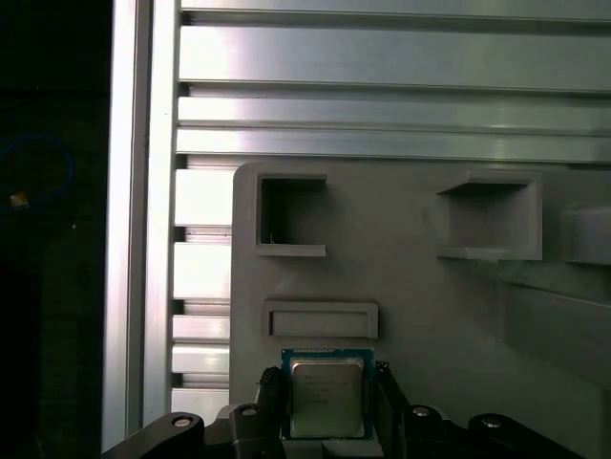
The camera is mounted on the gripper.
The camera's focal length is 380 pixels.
Check whether the grey holder block at <491, 207> measures more than 20 millimetres from side to side.
yes
From the camera, how far is the grey holder block at <491, 207>, in millimeters?
about 193 millimetres
